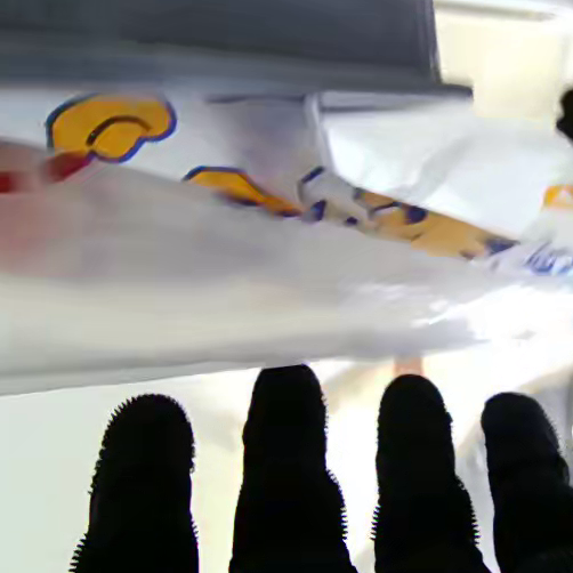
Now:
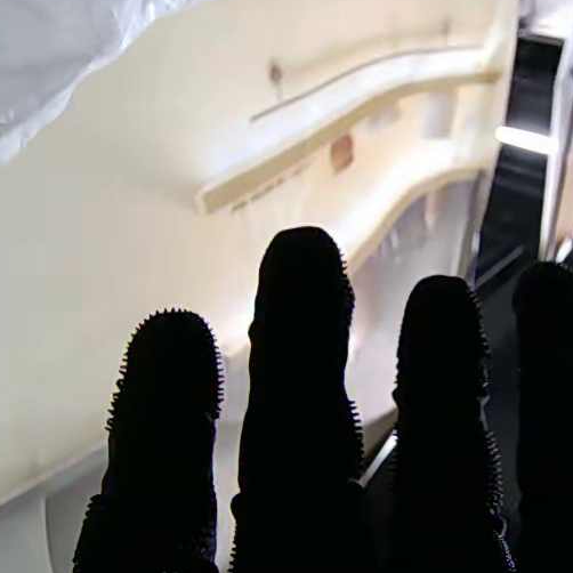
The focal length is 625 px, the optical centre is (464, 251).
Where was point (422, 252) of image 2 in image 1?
hidden
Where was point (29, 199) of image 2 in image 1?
[41, 453]
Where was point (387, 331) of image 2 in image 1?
hidden
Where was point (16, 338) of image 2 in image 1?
out of view
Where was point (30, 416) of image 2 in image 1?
out of view
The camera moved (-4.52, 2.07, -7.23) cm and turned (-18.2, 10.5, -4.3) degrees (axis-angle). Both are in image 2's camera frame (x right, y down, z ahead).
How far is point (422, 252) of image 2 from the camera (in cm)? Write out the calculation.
In image 1: hidden, so can't triangulate
Depth by eye ≈ 99.3 cm
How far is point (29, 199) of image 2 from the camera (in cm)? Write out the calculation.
In image 1: (41, 453)
Lens distortion: small
Corrected for the turn = (41, 453) rotated by (18.2, -10.5, 4.3) degrees = (-134, 223)
Shift in x = -134 - 29 = -163 px
Pixels from centre = -134 - 464 = -598 px
Depth = (focal length × move right - pixels from centre × move ahead) / shift = (625 × (-4.52) - (-598) × (-7.23)) / (-163) = (-2825 - 4323.54) / (-163) = -7148.54 / (-163) = 43.9 cm
